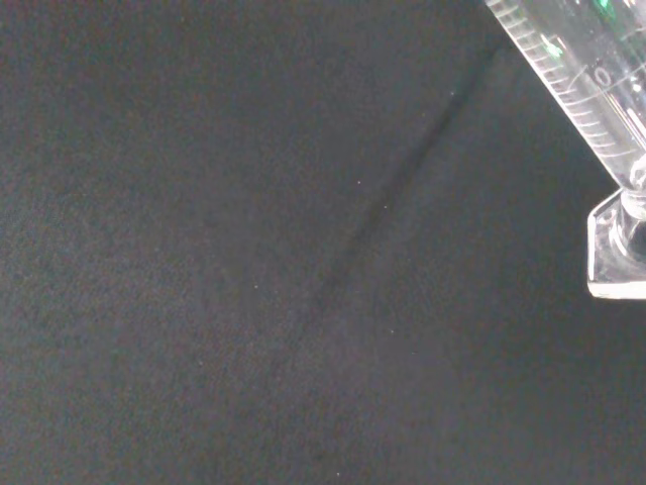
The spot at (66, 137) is 0.0 in above the table.
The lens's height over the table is 10.8 in.
